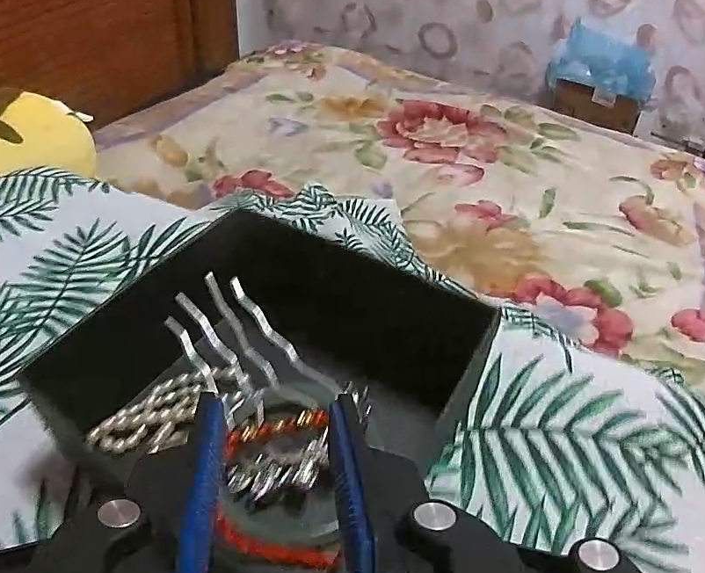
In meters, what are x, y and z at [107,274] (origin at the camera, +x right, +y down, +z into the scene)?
(-0.140, -0.007, 0.288)

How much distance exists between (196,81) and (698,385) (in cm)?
128.8

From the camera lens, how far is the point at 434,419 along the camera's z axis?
0.223 meters

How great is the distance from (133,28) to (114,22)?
59 millimetres

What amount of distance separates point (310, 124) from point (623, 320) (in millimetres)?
717

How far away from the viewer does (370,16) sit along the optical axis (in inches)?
76.23

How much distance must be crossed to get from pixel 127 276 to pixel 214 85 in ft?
3.318

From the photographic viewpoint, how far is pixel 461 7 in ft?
5.829

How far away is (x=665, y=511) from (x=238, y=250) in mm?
226

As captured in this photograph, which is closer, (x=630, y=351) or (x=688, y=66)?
(x=630, y=351)

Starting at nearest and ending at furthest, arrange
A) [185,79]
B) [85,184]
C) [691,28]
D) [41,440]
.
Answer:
1. [41,440]
2. [85,184]
3. [185,79]
4. [691,28]

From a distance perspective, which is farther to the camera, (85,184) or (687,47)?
(687,47)

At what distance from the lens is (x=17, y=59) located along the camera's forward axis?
79.4 cm

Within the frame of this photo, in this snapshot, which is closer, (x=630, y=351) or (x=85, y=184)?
(x=85, y=184)

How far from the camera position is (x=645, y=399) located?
23.0cm

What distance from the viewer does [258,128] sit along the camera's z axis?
1.025m

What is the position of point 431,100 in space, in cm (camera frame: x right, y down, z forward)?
(19.2, -43.1, 121.0)

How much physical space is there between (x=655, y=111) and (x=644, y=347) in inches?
56.76

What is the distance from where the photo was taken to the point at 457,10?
179.1 cm

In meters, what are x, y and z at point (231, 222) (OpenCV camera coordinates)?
(-0.054, -0.029, 0.238)

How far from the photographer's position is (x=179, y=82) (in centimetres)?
124.4

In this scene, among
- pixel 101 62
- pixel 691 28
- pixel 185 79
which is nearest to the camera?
pixel 101 62

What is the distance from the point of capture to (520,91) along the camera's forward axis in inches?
73.86
